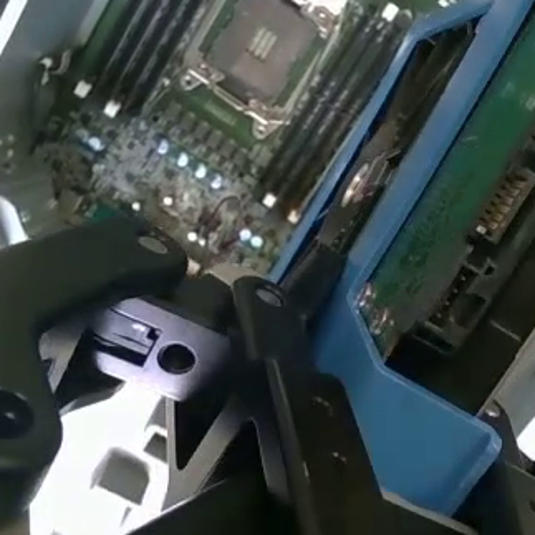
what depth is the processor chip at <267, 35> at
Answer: Approx. 43.2cm
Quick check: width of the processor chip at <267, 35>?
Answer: Approx. 6.0cm
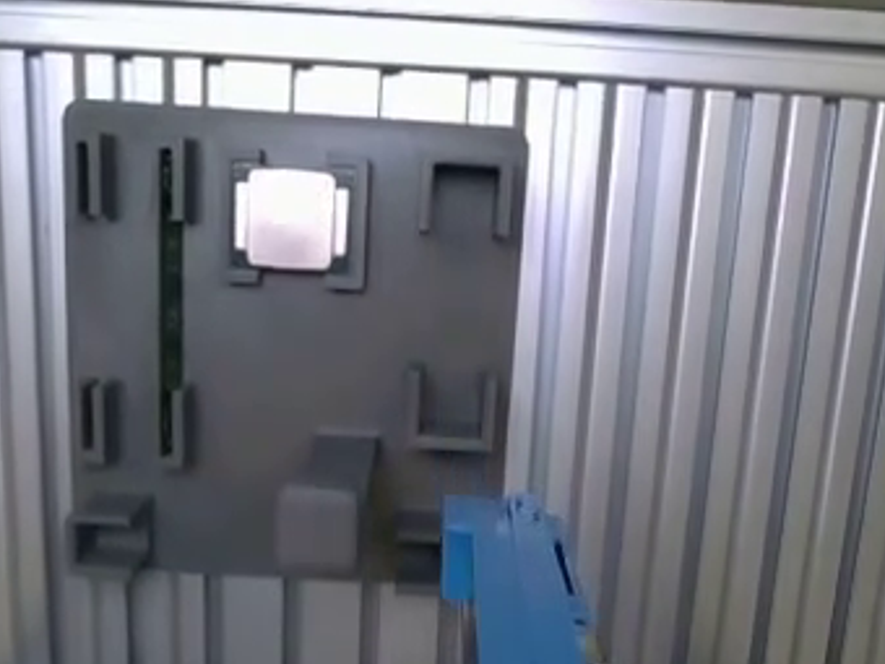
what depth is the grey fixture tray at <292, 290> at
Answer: Approx. 47.1cm
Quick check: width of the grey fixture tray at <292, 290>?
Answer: Approx. 20.4cm
